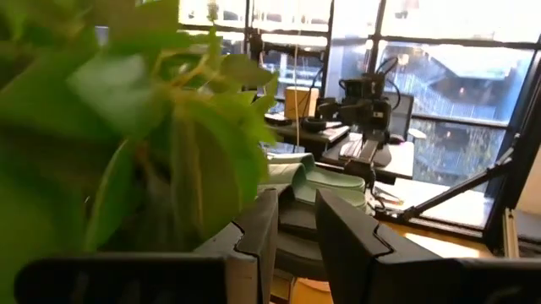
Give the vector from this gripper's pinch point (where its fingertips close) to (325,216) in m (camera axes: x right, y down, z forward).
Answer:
(0.007, 0.001, -0.020)

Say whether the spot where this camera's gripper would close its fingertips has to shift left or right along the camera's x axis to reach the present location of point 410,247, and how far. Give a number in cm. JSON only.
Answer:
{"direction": "right", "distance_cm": 2.2}

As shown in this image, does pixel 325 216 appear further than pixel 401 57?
No

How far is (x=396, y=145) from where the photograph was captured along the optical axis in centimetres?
150.9

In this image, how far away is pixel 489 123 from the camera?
3.14 metres

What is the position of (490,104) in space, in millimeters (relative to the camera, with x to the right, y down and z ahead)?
(2503, -590, 3113)

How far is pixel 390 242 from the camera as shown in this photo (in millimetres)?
65

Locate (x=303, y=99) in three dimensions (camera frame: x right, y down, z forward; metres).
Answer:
(0.156, -0.292, 1.419)

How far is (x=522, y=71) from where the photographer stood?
2.96 m

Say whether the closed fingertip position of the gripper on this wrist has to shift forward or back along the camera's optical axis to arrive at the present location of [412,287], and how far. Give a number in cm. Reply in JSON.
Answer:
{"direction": "back", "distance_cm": 6.3}

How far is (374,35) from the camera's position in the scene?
3.35 metres

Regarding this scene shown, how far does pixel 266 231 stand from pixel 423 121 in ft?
12.46

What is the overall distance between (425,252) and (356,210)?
2.5 cm

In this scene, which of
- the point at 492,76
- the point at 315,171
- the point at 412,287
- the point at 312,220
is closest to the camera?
the point at 412,287

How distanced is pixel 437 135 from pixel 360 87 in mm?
3251

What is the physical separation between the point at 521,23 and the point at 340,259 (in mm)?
4067

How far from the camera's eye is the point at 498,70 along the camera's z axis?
3027 millimetres

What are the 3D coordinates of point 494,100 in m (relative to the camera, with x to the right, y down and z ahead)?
(2.536, -0.626, 3.094)

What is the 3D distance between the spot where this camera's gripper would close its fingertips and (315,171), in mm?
543

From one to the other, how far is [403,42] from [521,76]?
4.211 ft

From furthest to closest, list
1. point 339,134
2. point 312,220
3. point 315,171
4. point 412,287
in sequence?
point 339,134, point 315,171, point 312,220, point 412,287

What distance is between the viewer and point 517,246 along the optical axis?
65.8 centimetres

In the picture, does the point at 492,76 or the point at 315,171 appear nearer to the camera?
the point at 315,171

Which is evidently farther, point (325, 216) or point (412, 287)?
point (325, 216)

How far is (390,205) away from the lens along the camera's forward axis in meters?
0.87

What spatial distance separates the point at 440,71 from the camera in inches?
125.98

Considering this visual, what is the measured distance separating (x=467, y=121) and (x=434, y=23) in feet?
3.96
